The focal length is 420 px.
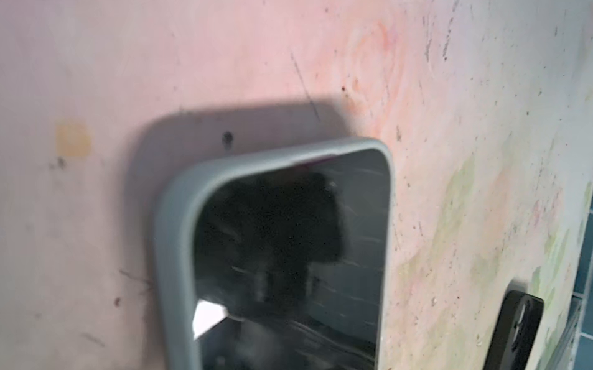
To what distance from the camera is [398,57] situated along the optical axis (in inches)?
5.59

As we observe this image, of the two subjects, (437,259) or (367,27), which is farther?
(437,259)

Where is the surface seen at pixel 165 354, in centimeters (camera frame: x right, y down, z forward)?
(-2.9, 3.5, 8.6)

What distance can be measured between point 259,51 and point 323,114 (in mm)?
27

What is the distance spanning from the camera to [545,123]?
0.288 metres

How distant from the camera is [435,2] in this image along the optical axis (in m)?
0.155

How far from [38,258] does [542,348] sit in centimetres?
52.8

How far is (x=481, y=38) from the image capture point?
0.189 meters

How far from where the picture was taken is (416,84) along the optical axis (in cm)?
15.4

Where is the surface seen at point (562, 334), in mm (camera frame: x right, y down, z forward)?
(363, 194, 561)

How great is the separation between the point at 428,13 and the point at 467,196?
0.290ft

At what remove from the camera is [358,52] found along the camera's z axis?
0.413ft

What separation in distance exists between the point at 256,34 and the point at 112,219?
0.048 meters

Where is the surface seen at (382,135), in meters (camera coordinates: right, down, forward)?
(0.027, -0.013, 0.141)

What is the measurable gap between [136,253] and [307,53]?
6.1 centimetres

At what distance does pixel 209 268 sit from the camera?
7.9cm

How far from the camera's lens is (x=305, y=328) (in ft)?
0.343

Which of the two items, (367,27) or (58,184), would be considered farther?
(367,27)

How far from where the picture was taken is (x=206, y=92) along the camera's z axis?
3.48 inches

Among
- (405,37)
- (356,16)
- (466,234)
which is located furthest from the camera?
(466,234)

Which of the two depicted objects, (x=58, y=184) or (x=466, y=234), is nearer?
(x=58, y=184)

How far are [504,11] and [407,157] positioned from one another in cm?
9.1

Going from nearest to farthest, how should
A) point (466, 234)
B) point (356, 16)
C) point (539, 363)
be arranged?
point (356, 16)
point (466, 234)
point (539, 363)
